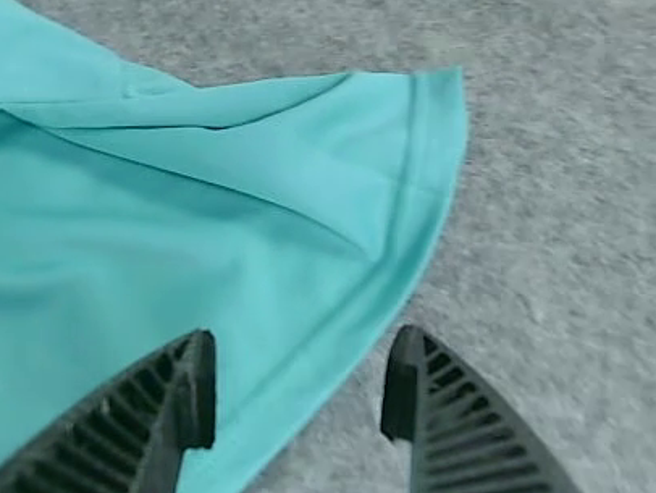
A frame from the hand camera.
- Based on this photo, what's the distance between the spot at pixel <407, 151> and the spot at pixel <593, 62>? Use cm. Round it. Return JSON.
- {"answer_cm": 11}
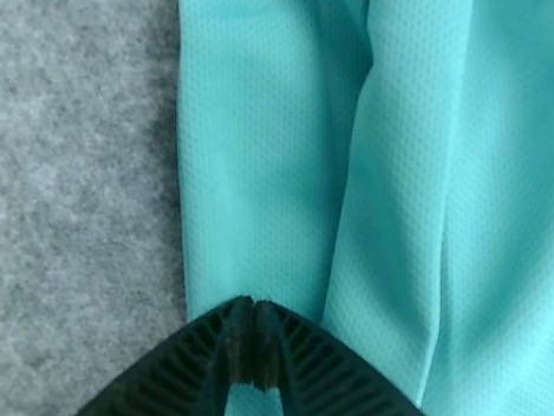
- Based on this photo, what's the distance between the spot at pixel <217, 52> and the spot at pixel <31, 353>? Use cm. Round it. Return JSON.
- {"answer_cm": 8}
